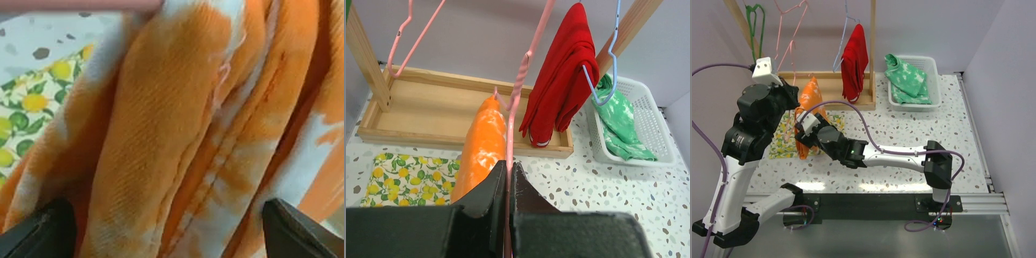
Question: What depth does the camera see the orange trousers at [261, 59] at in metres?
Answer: 0.111 m

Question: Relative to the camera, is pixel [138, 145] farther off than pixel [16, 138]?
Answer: Nope

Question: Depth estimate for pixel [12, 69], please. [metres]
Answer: 0.486 m

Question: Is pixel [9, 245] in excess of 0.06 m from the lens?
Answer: Yep

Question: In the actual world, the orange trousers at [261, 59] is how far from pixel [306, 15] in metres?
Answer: 0.014 m

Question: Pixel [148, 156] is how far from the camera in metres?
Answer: 0.107 m

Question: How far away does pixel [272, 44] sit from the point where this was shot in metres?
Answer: 0.109 m

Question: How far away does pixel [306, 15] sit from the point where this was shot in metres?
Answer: 0.109 m

